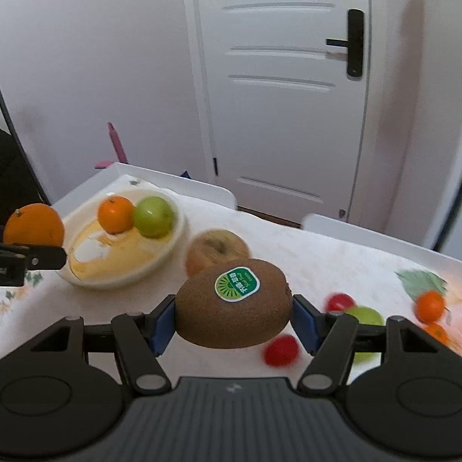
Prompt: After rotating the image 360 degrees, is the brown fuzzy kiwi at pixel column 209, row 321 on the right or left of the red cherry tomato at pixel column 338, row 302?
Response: left

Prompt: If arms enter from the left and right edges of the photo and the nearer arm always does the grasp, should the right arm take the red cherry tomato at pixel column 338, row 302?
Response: yes

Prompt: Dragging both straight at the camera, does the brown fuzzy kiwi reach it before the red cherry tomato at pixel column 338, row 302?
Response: yes

